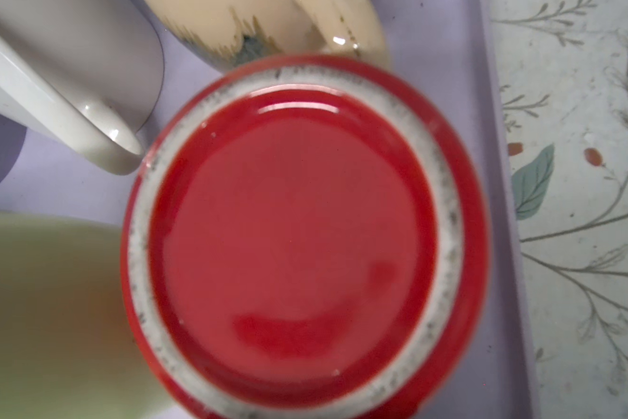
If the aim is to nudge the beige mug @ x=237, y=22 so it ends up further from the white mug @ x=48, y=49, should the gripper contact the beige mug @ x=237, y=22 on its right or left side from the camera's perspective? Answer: left
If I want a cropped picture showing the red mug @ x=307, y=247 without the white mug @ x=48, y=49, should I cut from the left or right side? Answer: left
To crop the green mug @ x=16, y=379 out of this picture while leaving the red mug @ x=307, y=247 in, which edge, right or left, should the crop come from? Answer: left
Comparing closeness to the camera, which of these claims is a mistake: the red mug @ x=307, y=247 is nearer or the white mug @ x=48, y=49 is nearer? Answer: the white mug is nearer
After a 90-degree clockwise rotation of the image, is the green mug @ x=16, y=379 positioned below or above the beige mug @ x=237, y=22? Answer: above
